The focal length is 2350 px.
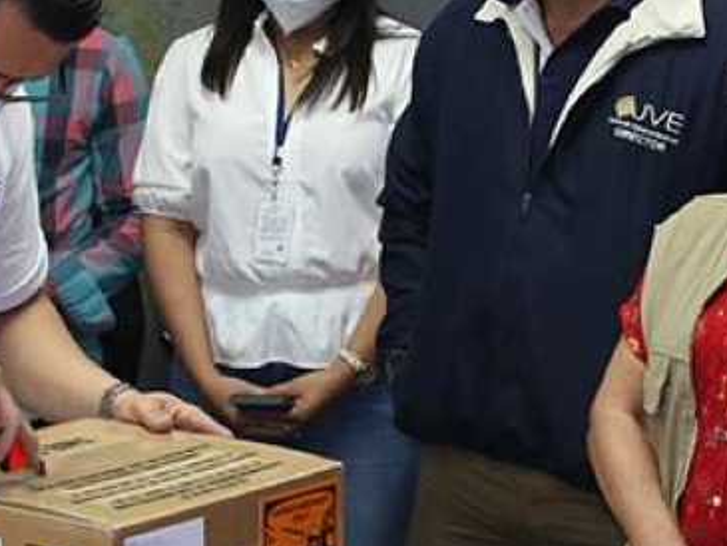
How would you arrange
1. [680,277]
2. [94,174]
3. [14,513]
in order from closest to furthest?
[14,513], [680,277], [94,174]

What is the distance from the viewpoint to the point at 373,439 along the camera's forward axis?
3844mm

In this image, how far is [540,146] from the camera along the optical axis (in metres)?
3.17

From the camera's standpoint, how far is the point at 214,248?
390 centimetres

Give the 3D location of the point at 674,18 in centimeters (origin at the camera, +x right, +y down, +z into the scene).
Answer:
(41, -34, 311)

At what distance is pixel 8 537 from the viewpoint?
1915mm

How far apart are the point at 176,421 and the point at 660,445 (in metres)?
0.79

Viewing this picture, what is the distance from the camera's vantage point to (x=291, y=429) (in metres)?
3.78

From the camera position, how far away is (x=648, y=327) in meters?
2.84

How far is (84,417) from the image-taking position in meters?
2.31

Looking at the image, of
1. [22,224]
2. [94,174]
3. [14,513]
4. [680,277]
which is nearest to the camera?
[14,513]

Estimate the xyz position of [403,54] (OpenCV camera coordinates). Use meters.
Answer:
(0.07, -0.36, 3.91)

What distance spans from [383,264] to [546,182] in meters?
0.40

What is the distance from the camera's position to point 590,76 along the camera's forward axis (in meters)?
3.12

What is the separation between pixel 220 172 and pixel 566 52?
0.86 meters

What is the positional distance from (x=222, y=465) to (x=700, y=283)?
2.93 ft

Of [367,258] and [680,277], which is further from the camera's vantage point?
[367,258]

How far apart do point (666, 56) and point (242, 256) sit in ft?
3.25

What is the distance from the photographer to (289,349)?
383 centimetres

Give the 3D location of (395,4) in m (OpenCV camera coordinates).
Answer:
(0.08, -0.68, 5.97)

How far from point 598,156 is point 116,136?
1333 mm

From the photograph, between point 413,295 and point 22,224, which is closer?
point 22,224
